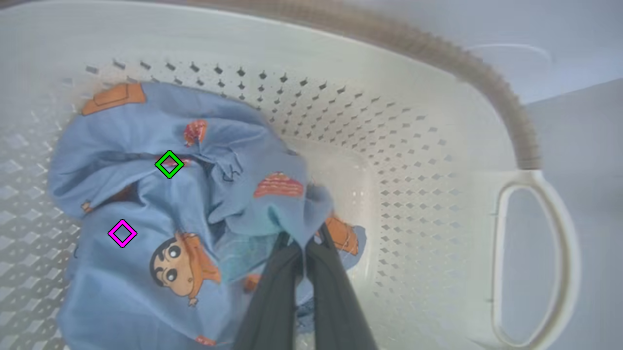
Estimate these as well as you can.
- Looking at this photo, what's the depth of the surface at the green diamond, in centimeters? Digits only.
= 14.0
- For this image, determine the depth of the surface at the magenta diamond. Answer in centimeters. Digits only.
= 13.2
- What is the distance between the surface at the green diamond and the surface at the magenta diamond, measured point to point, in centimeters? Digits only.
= 4.7
